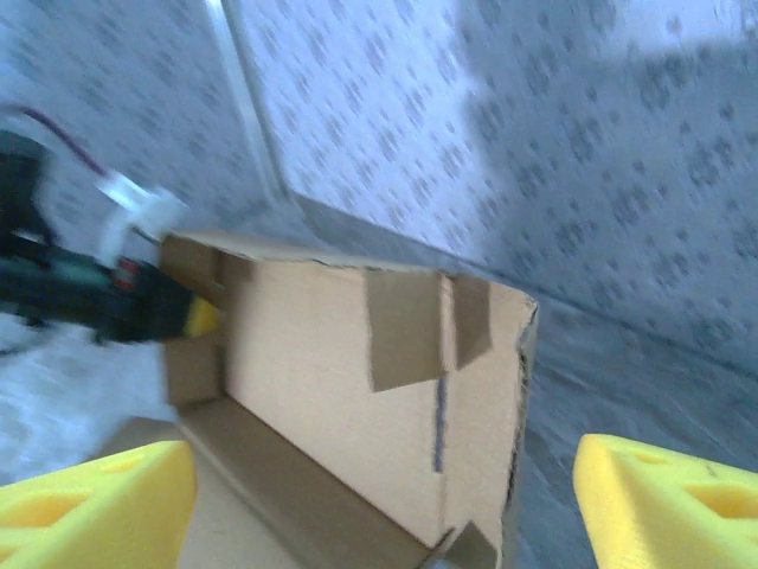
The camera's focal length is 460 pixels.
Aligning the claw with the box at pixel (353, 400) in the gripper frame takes 2 centimetres left and 12 centimetres down.
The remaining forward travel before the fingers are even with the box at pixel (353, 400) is 17 centimetres.
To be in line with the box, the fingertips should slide 2 centimetres left.
